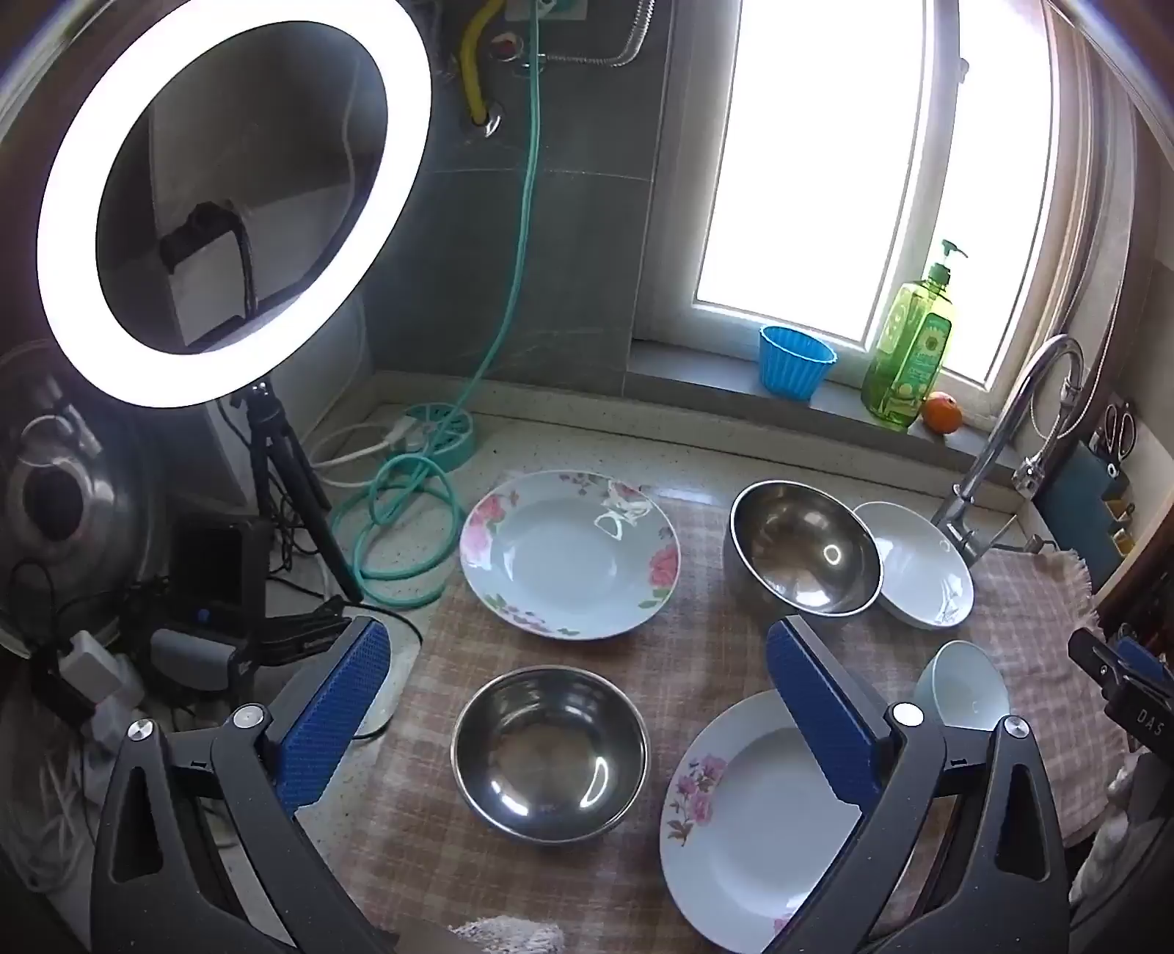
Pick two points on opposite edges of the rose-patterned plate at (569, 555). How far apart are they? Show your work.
Real size ≈ 17.8 cm
Opposite edges: (459, 555), (680, 555)
Size in pixels = 680 − 459 = 221 px
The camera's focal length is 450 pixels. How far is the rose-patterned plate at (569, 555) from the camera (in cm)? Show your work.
Depth = focal length × real size / size in pixels = 450 × 17.8 / 221 = 36.2 cm
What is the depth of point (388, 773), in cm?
23.3
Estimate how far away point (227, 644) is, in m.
0.208
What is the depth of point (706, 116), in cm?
41.1
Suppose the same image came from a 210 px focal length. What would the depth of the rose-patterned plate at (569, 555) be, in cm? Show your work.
Depth = focal length × real size / size in pixels = 210 × 17.8 / 221 = 16.9 cm
